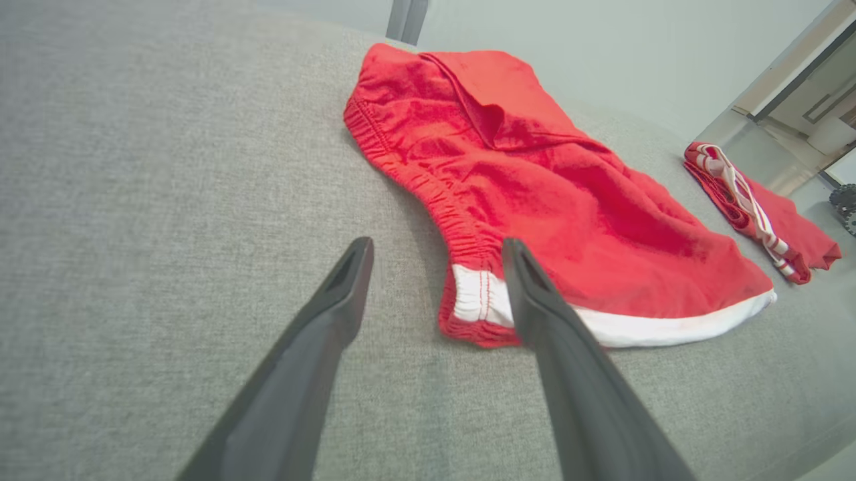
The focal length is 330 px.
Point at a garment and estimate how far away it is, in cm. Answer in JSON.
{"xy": [536, 181], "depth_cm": 18.9}
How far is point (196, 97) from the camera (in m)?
0.184
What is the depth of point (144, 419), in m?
0.101
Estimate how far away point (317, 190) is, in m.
0.175
